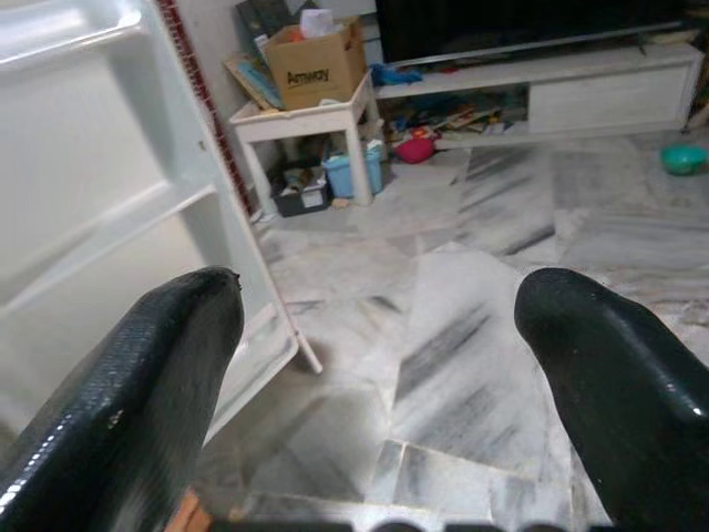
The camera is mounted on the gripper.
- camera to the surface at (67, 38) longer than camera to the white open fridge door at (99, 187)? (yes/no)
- No
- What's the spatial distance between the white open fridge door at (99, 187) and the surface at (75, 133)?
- Approx. 6.6 cm
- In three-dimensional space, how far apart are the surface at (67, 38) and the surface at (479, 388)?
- Approx. 91.5 cm
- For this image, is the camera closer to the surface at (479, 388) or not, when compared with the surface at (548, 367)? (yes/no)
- No
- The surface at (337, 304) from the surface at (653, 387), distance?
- Approx. 124.6 cm
